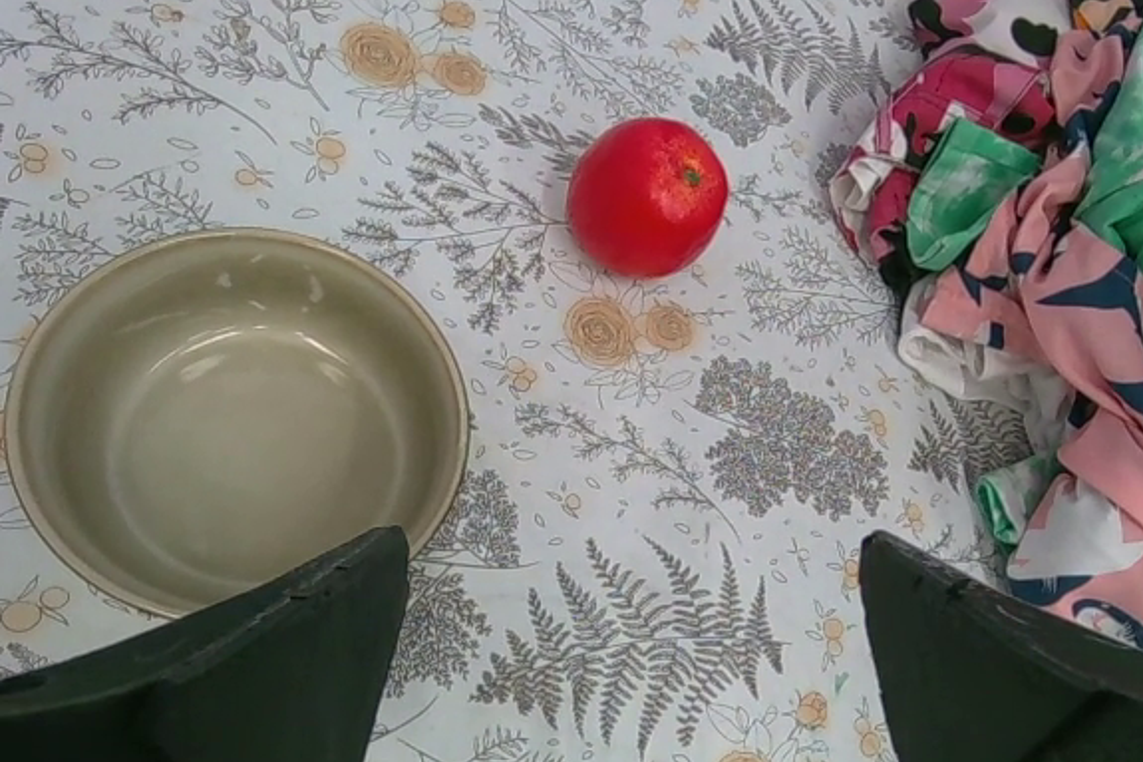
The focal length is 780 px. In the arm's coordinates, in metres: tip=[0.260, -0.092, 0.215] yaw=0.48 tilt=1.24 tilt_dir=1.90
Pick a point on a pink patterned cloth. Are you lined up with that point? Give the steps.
Pink patterned cloth: at (1138, 544)
Going straight down, the gripper lands at: (436, 640)
Offset right in the image ≈ 0.339 m
Offset up in the image ≈ 0.058 m
Image right, in the arm's axes = (cos(yaw), sin(yaw)) = (cos(0.48), sin(0.48)) = (0.887, 0.462)
Image up, in the arm's axes = (-sin(yaw), cos(yaw)) = (-0.462, 0.887)
Move = offset right × image right + offset up × image up = 0.339 × (0.887, 0.462) + 0.058 × (-0.462, 0.887) = (0.274, 0.208) m
New position = tip + move = (0.260, -0.092) + (0.274, 0.208) = (0.534, 0.116) m
Distance to move = √(0.274² + 0.208²) = 0.344 m
Lined up (within 0.02 m)? 0.344 ≥ 0.02, so no
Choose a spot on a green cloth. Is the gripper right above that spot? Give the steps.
Green cloth: at (975, 170)
Going straight down, the gripper lands at: (436, 640)
Offset right in the image ≈ 0.291 m
Offset up in the image ≈ 0.294 m
Image right, in the arm's axes = (cos(yaw), sin(yaw)) = (cos(0.48), sin(0.48)) = (0.887, 0.462)
Image up, in the arm's axes = (-sin(yaw), cos(yaw)) = (-0.462, 0.887)
Move = offset right × image right + offset up × image up = 0.291 × (0.887, 0.462) + 0.294 × (-0.462, 0.887) = (0.122, 0.395) m
New position = tip + move = (0.260, -0.092) + (0.122, 0.395) = (0.382, 0.303) m
Distance to move = √(0.122² + 0.395²) = 0.413 m
Lined up (within 0.02 m)? 0.413 ≥ 0.02, so no
